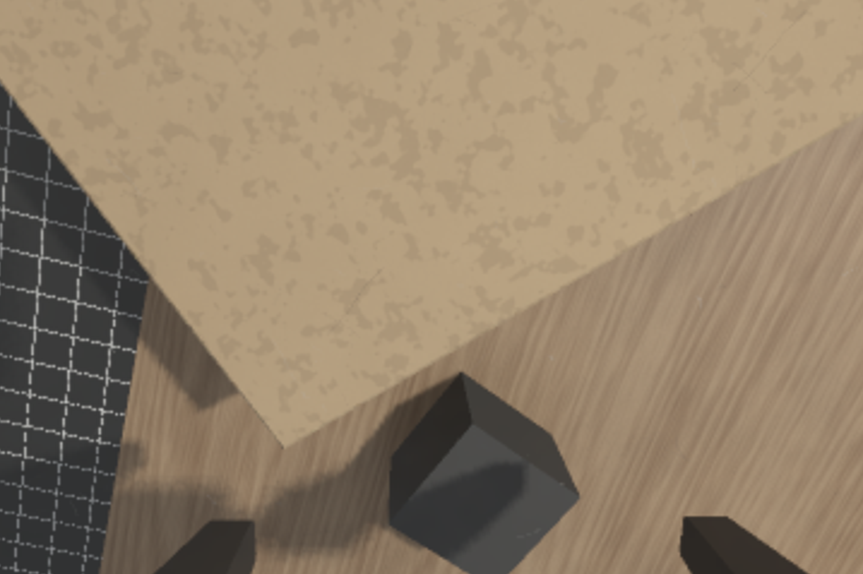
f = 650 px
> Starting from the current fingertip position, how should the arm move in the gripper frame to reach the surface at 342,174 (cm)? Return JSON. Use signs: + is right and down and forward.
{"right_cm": -2.2, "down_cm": -5.9, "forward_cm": 2.0}
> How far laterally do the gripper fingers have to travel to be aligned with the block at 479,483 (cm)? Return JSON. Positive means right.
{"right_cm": 0.7}
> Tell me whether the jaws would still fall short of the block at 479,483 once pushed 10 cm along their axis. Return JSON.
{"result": false}
